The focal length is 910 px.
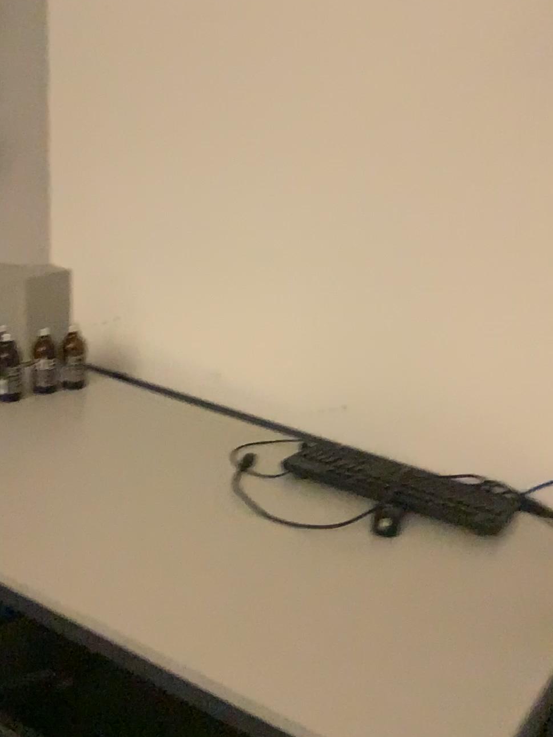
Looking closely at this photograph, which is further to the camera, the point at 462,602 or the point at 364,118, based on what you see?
the point at 364,118

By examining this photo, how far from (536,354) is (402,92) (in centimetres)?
60

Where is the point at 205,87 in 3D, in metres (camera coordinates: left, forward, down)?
(0.17, 2.14, -0.67)

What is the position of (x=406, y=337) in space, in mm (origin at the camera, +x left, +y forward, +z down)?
(-286, 1995, -70)

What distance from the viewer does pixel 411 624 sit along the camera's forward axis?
1410 mm

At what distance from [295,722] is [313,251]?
1140 millimetres

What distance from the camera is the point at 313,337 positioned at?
2132 millimetres

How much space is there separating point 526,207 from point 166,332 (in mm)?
1010

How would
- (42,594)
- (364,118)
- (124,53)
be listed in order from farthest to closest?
(124,53) > (364,118) > (42,594)

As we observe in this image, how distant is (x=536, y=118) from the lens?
173cm

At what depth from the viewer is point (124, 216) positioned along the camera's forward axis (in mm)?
2375

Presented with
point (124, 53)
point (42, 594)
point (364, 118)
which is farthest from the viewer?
point (124, 53)

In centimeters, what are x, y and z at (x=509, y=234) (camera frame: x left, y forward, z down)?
(-47, 181, -27)

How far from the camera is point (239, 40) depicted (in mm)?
2057

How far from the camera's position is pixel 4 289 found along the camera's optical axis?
2.50 m

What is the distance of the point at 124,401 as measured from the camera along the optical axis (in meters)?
2.26

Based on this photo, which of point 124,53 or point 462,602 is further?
point 124,53

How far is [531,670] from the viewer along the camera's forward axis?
132cm

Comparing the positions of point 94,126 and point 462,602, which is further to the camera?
point 94,126

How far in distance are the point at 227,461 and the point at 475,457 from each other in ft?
1.75

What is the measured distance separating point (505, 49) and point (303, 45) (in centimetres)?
46

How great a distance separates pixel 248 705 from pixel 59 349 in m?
1.26

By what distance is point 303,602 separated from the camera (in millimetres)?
1452
